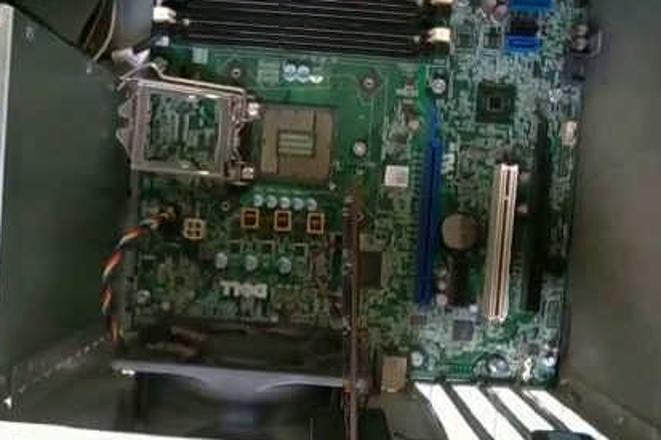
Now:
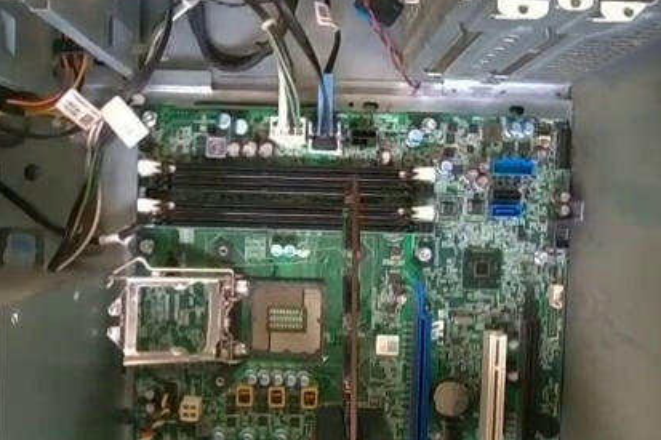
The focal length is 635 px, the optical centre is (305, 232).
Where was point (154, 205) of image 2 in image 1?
[170, 15]
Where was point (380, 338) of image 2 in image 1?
[389, 169]
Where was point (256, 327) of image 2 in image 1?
[266, 150]
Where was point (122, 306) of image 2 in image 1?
[132, 109]
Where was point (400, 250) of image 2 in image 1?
[414, 80]
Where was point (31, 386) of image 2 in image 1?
[41, 118]
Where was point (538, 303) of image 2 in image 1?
[550, 141]
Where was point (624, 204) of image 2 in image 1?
[644, 13]
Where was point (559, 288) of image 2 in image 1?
[572, 125]
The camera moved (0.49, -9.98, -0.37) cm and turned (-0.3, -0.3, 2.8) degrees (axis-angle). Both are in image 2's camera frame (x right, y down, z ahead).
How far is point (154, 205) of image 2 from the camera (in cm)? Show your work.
Match in image 1: (170, 15)
Lens distortion: small
Without the rotation = (170, 15) rotated by (0.3, 0.3, -2.8) degrees = (163, 18)
Shift in y = 18 − 205 = -187 px
Pixels from centre = 18 − 232 = -214 px
Depth = (focal length × move down − pixels from centre × move ahead) / shift = (635 × (-9.98) − (-214) × (-0.37)) / (-187) = (-6337.3 − 79.18) / (-187) = -6416.48 / (-187) = 34.3 cm
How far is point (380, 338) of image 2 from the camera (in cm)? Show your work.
Match in image 1: (389, 169)
Lens distortion: small
Without the rotation = (389, 169) rotated by (0.3, 0.3, -2.8) degrees = (389, 161)
Shift in y = 161 − 338 = -177 px
Pixels from centre = 161 − 232 = -71 px
Depth = (focal length × move down − pixels from centre × move ahead) / shift = (635 × (-9.98) − (-71) × (-0.37)) / (-177) = (-6337.3 − 26.27) / (-177) = -6363.57 / (-177) = 36.0 cm
